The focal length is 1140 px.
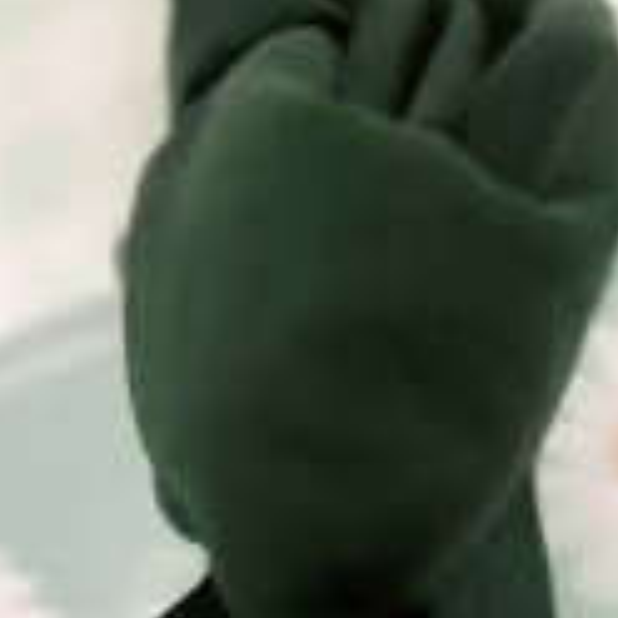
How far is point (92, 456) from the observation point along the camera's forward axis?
0.463 metres

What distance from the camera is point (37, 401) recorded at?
1.548 ft

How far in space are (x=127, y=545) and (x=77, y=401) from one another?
2.46 inches

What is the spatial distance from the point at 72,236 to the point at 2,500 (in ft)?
0.382

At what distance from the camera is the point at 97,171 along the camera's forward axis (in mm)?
463

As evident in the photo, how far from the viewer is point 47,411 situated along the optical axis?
18.50 inches

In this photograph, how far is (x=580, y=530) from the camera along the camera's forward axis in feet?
1.300

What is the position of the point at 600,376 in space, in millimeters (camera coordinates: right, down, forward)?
(100, 23, 393)

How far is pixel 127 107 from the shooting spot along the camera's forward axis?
1.504 ft

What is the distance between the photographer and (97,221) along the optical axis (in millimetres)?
463

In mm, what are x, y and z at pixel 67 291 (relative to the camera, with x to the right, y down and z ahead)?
(-99, -7, 467)

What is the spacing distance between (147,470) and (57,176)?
0.414 ft

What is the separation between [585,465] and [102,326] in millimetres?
197

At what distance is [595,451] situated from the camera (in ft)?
1.293

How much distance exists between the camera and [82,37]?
1.530 ft

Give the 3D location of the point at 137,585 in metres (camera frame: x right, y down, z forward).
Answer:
(-0.070, 0.112, 0.457)

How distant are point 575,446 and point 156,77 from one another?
0.214 m
